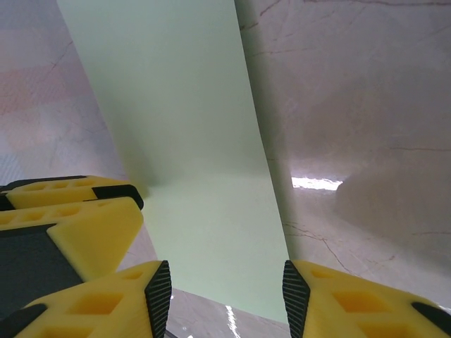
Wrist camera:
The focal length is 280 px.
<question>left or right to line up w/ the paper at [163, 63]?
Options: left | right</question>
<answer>left</answer>
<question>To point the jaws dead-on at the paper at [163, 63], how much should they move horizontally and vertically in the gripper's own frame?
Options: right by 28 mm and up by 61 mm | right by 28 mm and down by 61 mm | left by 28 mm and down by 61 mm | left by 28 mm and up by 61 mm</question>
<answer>left by 28 mm and up by 61 mm</answer>
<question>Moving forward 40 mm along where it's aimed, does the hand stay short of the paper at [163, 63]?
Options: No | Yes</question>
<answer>Yes</answer>
